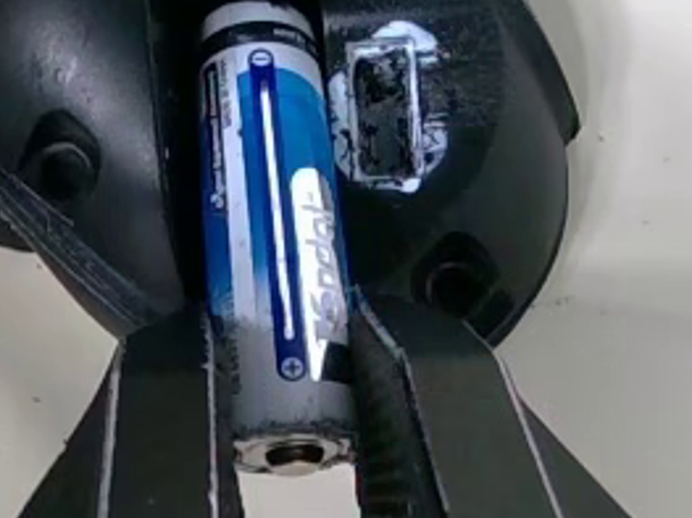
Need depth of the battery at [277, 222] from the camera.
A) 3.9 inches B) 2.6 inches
A) 3.9 inches
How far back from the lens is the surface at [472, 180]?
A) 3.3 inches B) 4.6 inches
B) 4.6 inches
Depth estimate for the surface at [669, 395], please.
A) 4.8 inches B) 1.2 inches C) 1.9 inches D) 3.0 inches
A) 4.8 inches
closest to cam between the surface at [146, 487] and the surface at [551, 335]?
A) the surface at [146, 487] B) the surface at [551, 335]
A) the surface at [146, 487]
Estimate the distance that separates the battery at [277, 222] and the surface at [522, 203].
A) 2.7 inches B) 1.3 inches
B) 1.3 inches
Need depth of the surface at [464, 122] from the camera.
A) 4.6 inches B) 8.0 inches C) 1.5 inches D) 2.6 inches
A) 4.6 inches
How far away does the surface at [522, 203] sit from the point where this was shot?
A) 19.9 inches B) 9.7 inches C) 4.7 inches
C) 4.7 inches
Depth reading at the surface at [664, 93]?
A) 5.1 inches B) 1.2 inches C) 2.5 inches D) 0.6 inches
A) 5.1 inches
